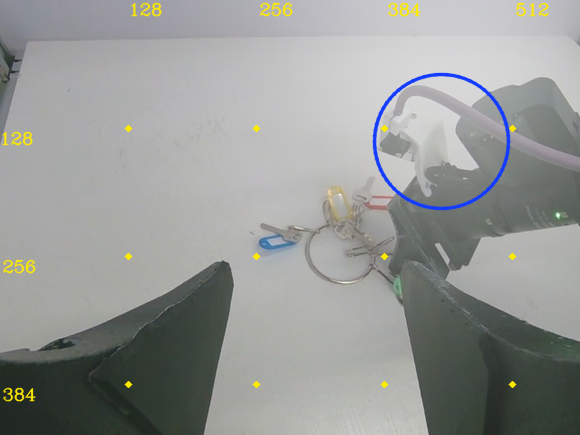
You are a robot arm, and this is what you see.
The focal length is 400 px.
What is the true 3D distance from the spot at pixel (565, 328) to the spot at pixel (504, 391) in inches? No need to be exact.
~18 in
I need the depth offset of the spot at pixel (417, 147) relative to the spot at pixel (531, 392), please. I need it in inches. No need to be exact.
~12 in
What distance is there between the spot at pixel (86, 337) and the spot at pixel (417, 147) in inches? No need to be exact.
~13 in
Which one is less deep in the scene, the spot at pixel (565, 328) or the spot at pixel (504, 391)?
the spot at pixel (504, 391)
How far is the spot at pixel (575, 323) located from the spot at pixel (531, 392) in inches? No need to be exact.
~19 in
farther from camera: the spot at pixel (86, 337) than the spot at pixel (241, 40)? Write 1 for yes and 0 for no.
0
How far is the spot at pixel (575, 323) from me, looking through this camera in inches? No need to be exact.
~17 in
